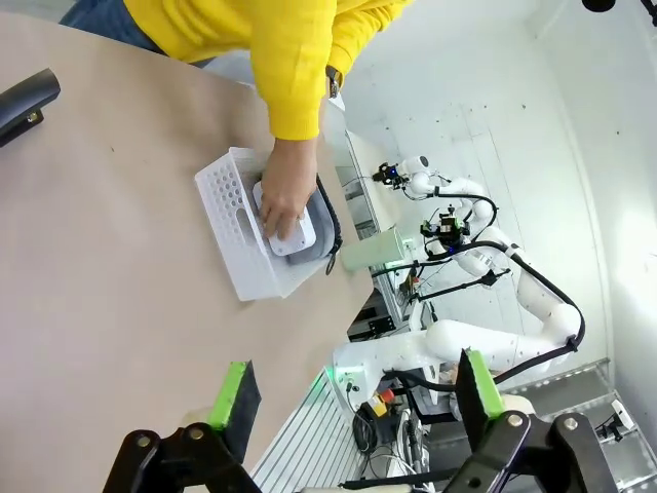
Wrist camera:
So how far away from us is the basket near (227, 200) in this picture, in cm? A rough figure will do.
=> ~48 centimeters.
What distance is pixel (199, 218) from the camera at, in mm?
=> ~485 millimeters.
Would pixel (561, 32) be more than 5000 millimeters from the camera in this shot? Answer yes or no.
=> No.
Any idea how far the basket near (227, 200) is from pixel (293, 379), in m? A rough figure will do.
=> ~0.31 meters.
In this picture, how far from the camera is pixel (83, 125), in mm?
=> ~326 millimeters.
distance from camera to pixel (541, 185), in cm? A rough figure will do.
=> ~307 centimeters.
